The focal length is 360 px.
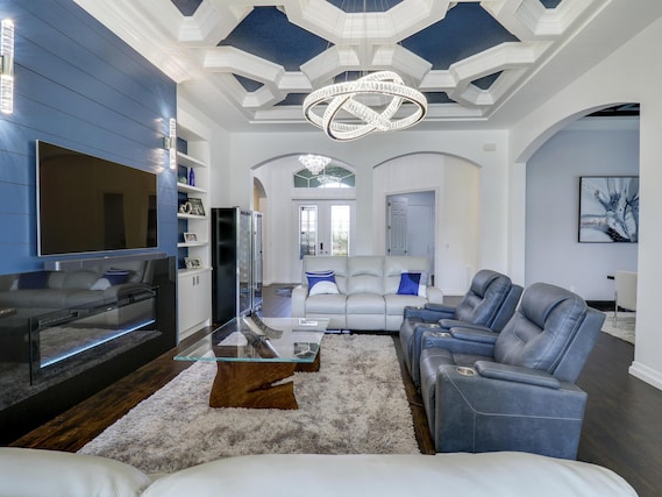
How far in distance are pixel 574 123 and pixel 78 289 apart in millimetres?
7162

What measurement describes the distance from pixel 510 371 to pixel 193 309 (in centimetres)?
396

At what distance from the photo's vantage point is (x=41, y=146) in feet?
7.98

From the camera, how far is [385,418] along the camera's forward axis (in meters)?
2.45

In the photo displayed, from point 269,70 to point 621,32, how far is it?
3389 millimetres

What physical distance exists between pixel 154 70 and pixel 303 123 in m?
2.29

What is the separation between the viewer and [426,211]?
9.88m

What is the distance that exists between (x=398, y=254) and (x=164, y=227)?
21.8ft

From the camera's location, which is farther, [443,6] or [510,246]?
[510,246]

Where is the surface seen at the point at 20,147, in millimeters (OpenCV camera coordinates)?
(-1942, -634, 2353)

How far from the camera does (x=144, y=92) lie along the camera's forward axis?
3601 millimetres

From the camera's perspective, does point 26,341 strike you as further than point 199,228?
No

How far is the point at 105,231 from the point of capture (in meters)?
3.03

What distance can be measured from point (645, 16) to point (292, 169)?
7593mm

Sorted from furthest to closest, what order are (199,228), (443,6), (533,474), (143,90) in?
1. (199,228)
2. (143,90)
3. (443,6)
4. (533,474)

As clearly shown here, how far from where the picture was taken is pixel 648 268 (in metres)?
3.07

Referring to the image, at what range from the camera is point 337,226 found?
9.65 metres

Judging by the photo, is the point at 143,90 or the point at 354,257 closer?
the point at 143,90

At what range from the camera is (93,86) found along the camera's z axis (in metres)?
2.95

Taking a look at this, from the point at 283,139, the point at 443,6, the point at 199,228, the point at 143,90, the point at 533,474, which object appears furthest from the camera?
the point at 283,139

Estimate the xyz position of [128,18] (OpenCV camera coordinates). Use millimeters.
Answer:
(-1665, -1901, 3059)

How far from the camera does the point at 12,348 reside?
2284 millimetres

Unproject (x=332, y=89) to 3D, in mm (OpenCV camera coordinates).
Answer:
(13, -1195, 2711)
